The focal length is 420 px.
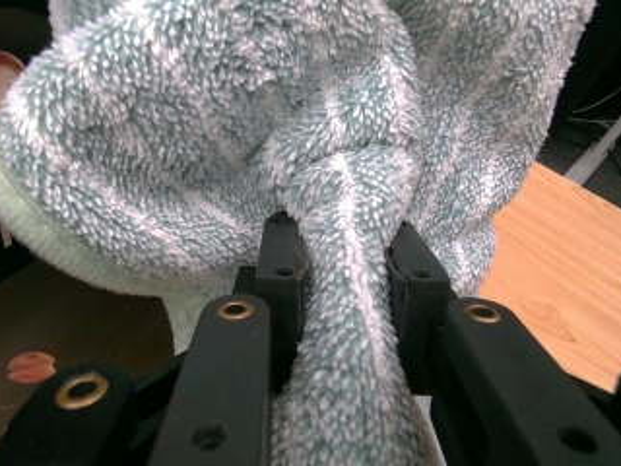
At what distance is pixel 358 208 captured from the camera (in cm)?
9.2

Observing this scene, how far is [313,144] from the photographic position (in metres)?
0.097

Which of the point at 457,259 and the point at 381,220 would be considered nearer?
the point at 381,220

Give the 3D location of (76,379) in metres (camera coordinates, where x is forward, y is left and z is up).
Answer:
(0.059, 0.034, -0.021)

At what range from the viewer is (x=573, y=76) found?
1283 millimetres

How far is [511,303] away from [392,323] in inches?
9.78

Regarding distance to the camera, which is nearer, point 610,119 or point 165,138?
point 165,138

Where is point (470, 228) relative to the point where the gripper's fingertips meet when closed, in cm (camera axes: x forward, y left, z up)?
(1.8, -4.3, 1.0)

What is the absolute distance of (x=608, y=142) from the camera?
1.417m

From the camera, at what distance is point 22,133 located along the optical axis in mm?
83

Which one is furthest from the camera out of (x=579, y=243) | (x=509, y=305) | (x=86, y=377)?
(x=579, y=243)

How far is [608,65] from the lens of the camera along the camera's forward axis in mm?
1238

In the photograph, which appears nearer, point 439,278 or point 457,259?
point 439,278

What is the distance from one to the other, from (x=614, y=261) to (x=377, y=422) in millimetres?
352

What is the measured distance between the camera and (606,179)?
1.418 meters

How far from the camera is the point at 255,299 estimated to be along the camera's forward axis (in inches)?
2.98

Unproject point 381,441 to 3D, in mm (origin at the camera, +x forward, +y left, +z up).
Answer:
(70, -12, -35)

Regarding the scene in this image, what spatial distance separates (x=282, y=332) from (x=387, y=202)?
0.037 metres

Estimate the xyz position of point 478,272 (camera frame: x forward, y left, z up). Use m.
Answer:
(0.130, -0.051, -0.012)

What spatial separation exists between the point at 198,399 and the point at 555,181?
42.4 centimetres

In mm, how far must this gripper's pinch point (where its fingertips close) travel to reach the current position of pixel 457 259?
39

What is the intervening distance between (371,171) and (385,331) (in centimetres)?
3.6

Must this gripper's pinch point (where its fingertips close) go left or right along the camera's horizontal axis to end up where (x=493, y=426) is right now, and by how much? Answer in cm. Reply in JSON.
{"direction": "right", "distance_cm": 1.8}

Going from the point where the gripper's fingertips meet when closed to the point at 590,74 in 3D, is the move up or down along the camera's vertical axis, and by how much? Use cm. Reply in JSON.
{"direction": "up", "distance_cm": 46.9}

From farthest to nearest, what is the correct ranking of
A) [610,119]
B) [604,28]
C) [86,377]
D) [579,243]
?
[610,119] > [604,28] > [579,243] > [86,377]

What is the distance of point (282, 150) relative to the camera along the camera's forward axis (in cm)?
9.9
